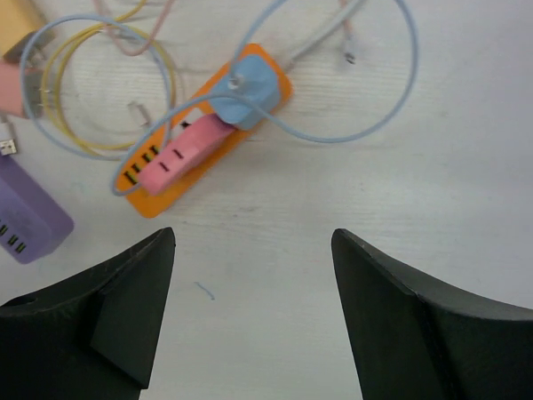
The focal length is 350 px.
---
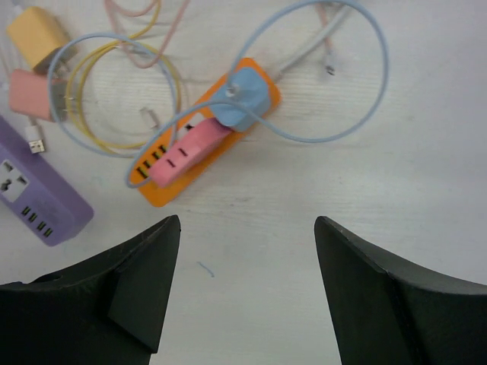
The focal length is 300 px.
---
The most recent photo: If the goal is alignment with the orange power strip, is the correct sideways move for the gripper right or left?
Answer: Left
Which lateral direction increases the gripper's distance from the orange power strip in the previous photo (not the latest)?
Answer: Right
